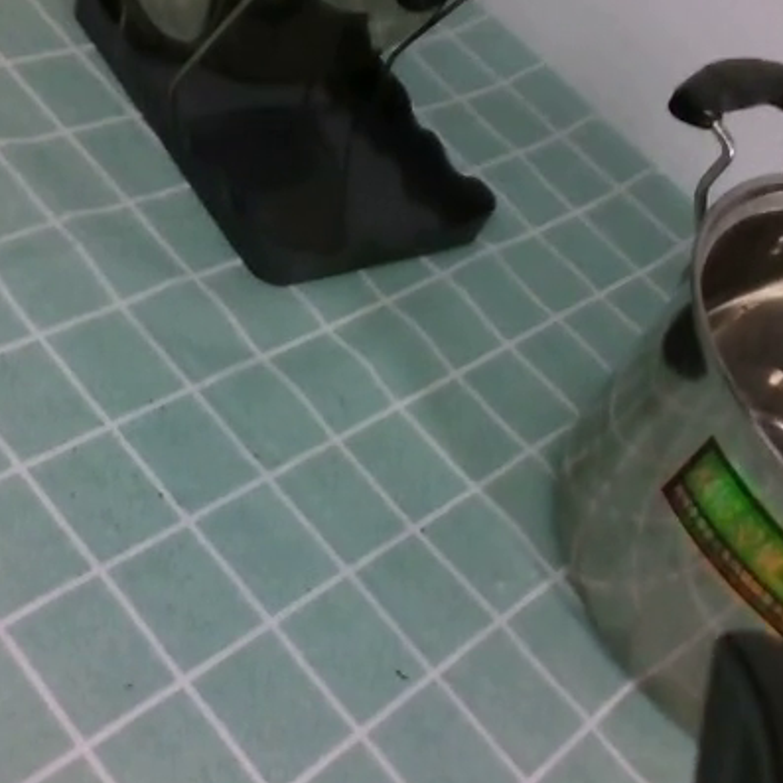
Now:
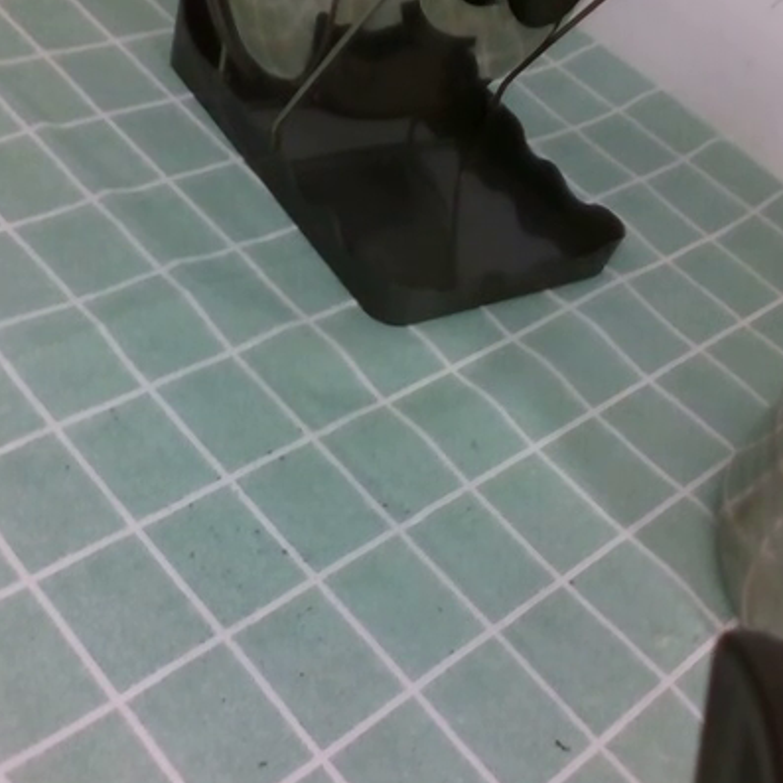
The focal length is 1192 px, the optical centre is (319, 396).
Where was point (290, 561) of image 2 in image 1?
[165, 503]
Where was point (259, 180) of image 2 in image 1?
[155, 136]
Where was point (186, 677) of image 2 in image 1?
[62, 606]
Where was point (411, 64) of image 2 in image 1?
[304, 34]
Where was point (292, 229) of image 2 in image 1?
[185, 187]
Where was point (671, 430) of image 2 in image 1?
[525, 393]
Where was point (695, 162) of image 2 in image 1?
[570, 138]
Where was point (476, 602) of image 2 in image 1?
[334, 546]
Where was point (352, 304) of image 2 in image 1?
[237, 263]
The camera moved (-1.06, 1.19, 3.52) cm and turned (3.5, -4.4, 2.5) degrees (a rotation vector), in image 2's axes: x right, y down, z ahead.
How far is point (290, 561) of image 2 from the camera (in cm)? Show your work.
Same point in image 1: (165, 503)
Lens distortion: small
With the camera's turn undone = (165, 503) rotated by (-3.5, 4.4, -2.5) degrees = (263, 581)
Shift in x = 263 - 290 = -27 px
Pixels from centre = 263 - 319 = -56 px
Depth = (focal length × move right - pixels from centre × move ahead) / shift = (1192 × (-1.06) - (-56) × 3.52) / (-27) = (-1263.52 - (-197.12)) / (-27) = -1066.4 / (-27) = 39.5 cm
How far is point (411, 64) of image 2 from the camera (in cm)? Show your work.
Same point in image 1: (304, 34)
Lens distortion: small
With the camera's turn undone = (304, 34) rotated by (-3.5, 4.4, -2.5) degrees = (381, 111)
Shift in y = 111 - 64 = 47 px
Pixels from centre = 111 - 396 = -285 px
Depth = (focal length × move down - pixels from centre × move ahead) / shift = (1192 × 1.19 - (-285) × 3.52) / 47 = (1418.48 - (-1003.2)) / 47 = 2421.68 / 47 = 51.5 cm
